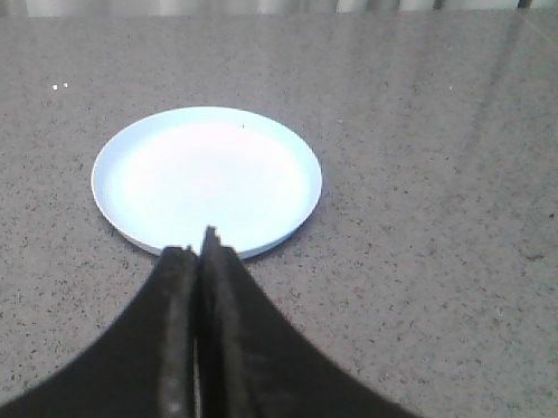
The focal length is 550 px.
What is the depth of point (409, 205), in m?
0.437
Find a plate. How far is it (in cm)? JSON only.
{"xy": [189, 169], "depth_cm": 47.3}
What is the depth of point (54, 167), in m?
0.479
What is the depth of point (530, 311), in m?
0.357
